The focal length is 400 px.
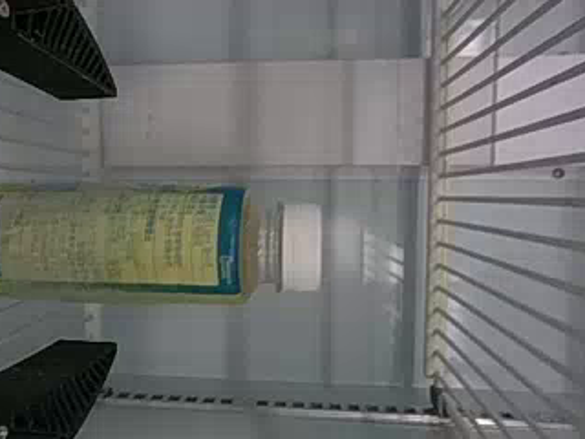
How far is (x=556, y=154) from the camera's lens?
1.045 ft

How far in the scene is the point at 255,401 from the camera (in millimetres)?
312

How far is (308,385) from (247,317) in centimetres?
8.0

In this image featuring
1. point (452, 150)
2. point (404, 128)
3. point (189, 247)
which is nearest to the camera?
point (189, 247)

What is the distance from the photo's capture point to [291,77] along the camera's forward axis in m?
0.317

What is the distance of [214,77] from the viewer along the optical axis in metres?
0.319

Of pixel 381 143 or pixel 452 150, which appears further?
pixel 381 143

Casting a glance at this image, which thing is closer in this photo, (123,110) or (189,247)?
(189,247)

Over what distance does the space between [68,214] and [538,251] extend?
1.134 feet

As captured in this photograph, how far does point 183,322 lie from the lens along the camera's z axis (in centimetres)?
35.4

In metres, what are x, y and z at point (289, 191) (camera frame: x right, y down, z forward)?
(-0.003, -0.024, 0.340)

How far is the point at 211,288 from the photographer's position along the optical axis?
0.164 meters

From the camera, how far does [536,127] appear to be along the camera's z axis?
0.616 feet

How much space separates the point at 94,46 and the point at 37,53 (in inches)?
1.29

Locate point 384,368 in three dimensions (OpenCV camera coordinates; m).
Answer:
(0.080, 0.130, 0.353)

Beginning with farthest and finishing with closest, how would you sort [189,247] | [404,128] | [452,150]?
[404,128]
[452,150]
[189,247]

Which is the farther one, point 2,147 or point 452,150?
point 2,147

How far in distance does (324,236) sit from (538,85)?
0.643 feet

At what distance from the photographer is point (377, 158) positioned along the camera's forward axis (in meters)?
0.320

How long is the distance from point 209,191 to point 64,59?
75 mm

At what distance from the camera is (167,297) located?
171mm

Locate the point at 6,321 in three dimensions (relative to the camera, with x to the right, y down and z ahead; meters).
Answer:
(-0.251, 0.089, 0.328)

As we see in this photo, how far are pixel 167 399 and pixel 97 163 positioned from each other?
201 millimetres
